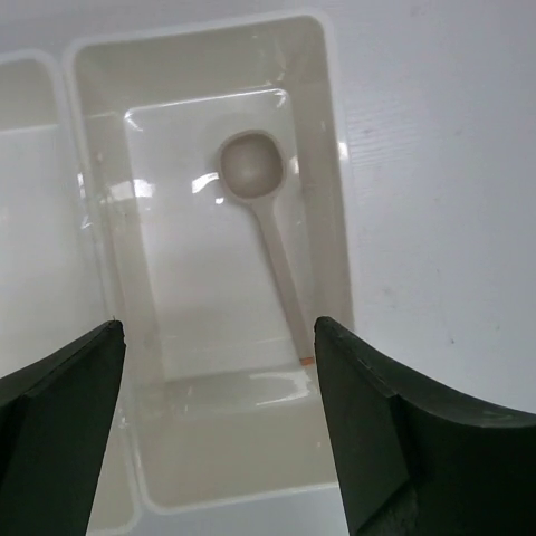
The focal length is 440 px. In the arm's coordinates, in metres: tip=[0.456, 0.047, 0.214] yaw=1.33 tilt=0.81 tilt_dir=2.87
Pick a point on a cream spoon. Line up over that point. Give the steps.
Cream spoon: pixel (266, 223)
Spot straight below the gripper: (220, 282)
Offset right in the picture ≈ 0.035 m
Offset up in the picture ≈ 0.044 m
Picture right, in the arm's axes = (cos(yaw), sin(yaw)) = (cos(1.33), sin(1.33)) = (0.238, 0.971)
Picture up, in the arm's axes = (-sin(yaw), cos(yaw)) = (-0.971, 0.238)
Move = offset right * picture right + offset up * picture up = 0.035 * (0.238, 0.971) + 0.044 * (-0.971, 0.238) = (-0.034, 0.044) m
Goal = tip + move = (0.456, 0.047) + (-0.034, 0.044) = (0.422, 0.091) m
Distance to move = sqrt((-0.034)^2 + 0.044^2) = 0.056 m
Lined up already (within 0.02 m)? 0.056 >= 0.02, so no
